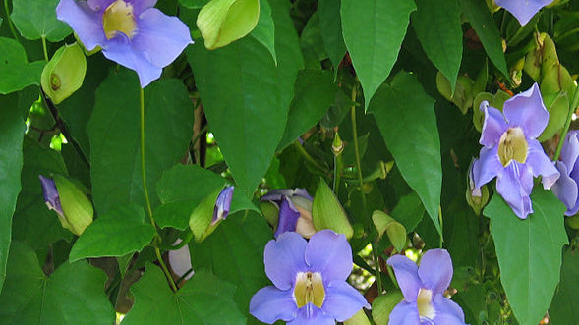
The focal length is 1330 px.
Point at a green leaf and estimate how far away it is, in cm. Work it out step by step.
Position in the image: (412, 136)
Edge pixels: (394, 78), (439, 233)
Span in pixels = √((439 − 394)² + (233 − 78)²) = 161 px
Actual span ≈ 9.9 cm
Depth = focal length × actual span ÷ span in pixels = 1330 × 9.9 ÷ 161 = 81.8 cm
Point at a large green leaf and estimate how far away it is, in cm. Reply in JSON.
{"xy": [528, 255], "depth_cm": 79.2}
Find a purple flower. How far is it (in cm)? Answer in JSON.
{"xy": [129, 23], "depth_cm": 71.0}
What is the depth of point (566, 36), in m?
0.985
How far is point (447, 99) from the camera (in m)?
0.928
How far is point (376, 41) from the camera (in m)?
0.762
